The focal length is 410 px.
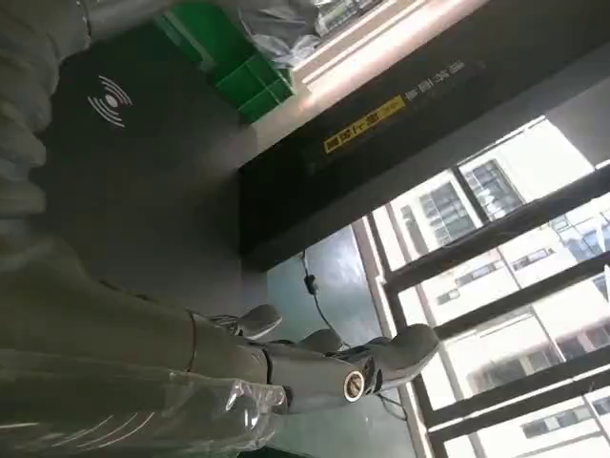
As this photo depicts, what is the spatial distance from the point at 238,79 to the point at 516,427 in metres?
2.61

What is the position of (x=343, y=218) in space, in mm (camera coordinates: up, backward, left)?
(11, -399, -38)

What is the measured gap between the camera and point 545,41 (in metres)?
0.33

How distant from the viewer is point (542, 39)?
33.4cm

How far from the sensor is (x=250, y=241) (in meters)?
0.43

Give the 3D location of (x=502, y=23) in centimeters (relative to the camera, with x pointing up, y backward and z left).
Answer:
(19.1, -37.1, -18.4)

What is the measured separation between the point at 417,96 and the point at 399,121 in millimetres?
32

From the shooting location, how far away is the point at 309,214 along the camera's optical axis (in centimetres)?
39.8

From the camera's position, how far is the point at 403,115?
1.273ft

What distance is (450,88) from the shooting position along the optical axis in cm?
37.0

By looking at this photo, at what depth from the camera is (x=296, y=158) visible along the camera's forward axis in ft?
1.49

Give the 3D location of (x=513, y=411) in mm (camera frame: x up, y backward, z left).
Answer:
(-1077, -2340, -1227)

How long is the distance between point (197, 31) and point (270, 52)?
0.10 metres

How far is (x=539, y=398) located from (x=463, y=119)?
8.352 ft

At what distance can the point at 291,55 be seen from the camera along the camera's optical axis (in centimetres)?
54.1

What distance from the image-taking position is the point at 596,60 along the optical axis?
307mm

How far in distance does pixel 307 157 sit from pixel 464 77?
0.567 feet

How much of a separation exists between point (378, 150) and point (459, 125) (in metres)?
0.08
